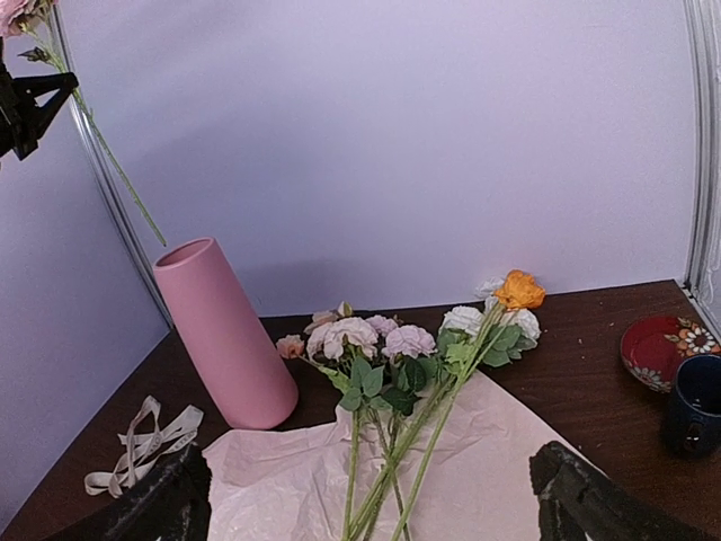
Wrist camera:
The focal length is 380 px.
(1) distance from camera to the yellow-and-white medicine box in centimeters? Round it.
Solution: This photo doesn't show any yellow-and-white medicine box.
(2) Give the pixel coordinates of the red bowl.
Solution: [665, 351]
